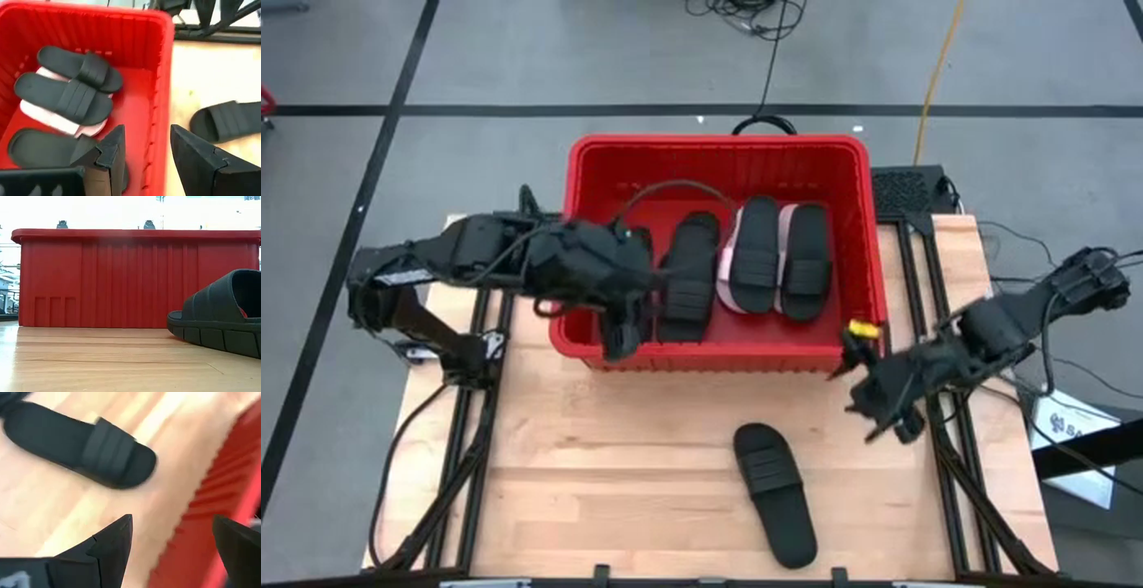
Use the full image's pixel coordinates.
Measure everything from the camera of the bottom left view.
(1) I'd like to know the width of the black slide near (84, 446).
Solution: Somewhere near 9 centimetres.
